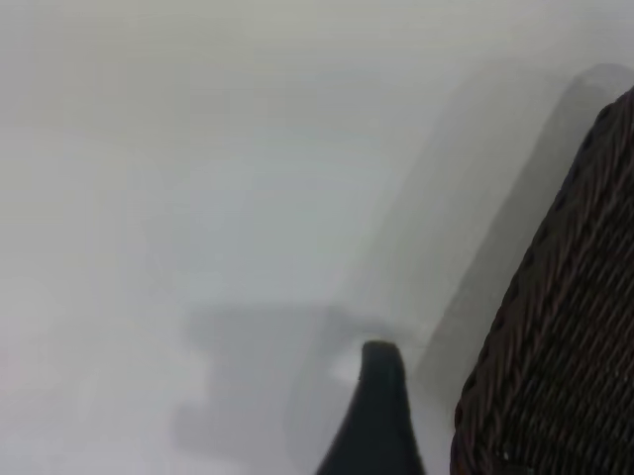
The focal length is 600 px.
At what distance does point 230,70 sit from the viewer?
407 mm

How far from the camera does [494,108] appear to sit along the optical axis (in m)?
0.404

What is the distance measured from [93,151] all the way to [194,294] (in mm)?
115

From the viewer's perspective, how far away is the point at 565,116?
39.9 centimetres

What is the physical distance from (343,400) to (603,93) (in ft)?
0.851

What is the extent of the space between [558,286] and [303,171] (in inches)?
7.15

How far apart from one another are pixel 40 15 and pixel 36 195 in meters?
0.124

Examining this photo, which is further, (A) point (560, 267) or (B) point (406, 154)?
(B) point (406, 154)

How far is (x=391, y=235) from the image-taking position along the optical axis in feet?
1.280

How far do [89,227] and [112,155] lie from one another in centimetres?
4.9

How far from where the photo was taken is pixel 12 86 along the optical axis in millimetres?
404

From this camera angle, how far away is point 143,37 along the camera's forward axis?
1.335 ft

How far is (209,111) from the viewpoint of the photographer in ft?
1.325

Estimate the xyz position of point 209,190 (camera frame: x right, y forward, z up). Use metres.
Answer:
(-0.074, 0.393, 0.035)

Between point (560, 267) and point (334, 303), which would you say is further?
point (334, 303)

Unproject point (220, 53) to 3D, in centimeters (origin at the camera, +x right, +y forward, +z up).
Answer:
(-6.9, 40.7, 12.8)

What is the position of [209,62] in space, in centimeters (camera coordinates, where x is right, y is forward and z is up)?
(-7.6, 40.7, 12.2)

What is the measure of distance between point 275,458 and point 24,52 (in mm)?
309

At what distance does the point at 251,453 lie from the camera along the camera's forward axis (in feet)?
1.192

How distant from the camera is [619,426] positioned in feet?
1.157
